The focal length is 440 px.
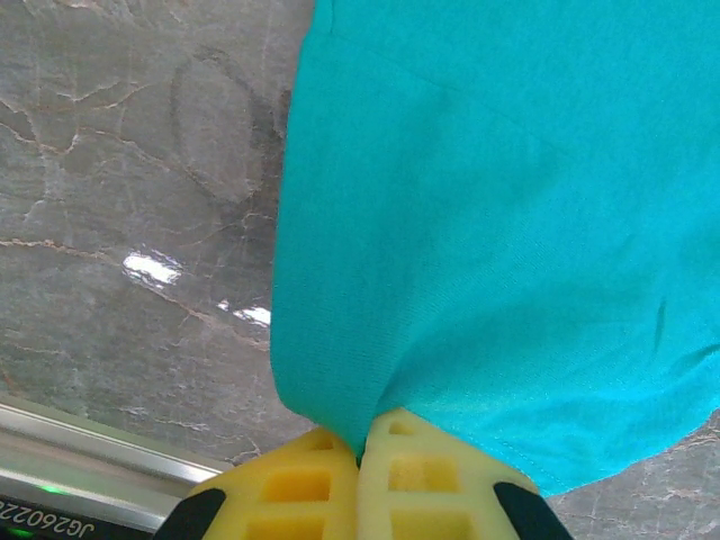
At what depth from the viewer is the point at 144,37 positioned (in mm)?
119

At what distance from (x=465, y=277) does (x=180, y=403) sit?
0.105 metres

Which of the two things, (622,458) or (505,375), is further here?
(622,458)

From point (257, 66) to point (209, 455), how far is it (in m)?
0.132

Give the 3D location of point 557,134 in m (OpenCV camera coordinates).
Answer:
(0.063, -0.043, 0.137)

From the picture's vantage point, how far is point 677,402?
0.165 meters

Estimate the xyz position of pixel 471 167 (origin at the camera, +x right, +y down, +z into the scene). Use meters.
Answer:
(0.036, -0.032, 0.135)

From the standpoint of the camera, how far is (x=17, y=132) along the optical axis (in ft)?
0.402

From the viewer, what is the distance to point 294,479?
7.1 cm

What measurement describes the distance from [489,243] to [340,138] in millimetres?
56

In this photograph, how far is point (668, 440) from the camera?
0.553 ft

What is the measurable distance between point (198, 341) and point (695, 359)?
0.576 feet

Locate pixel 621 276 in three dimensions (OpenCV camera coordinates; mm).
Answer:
(91, 2, 149)

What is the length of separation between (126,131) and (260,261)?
5.3 centimetres

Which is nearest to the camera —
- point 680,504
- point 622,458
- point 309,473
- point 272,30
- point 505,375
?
point 309,473

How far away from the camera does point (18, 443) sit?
0.151m

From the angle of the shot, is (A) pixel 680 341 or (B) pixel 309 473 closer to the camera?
(B) pixel 309 473

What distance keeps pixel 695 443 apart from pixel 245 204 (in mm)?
206

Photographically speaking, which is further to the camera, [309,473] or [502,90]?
[502,90]

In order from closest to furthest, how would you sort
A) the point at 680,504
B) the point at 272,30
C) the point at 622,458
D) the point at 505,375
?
the point at 272,30
the point at 505,375
the point at 622,458
the point at 680,504

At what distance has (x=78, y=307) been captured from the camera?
139mm

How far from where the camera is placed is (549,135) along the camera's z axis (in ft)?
0.450

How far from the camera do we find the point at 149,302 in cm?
14.1
